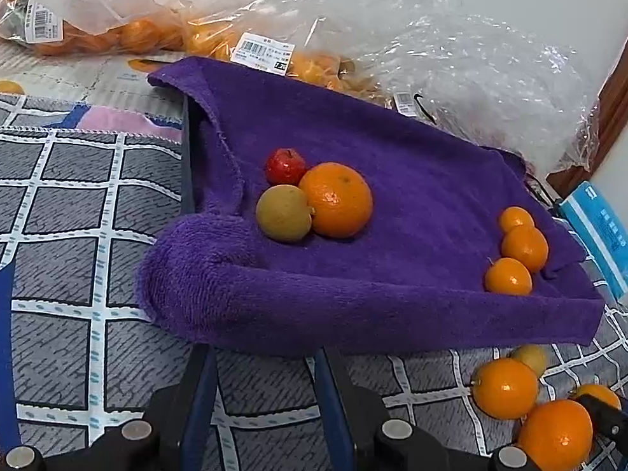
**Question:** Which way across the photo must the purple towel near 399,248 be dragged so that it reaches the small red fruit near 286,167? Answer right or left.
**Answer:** left

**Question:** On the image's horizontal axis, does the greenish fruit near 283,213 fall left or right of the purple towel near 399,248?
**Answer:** left

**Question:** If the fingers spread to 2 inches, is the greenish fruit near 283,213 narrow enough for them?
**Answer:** yep

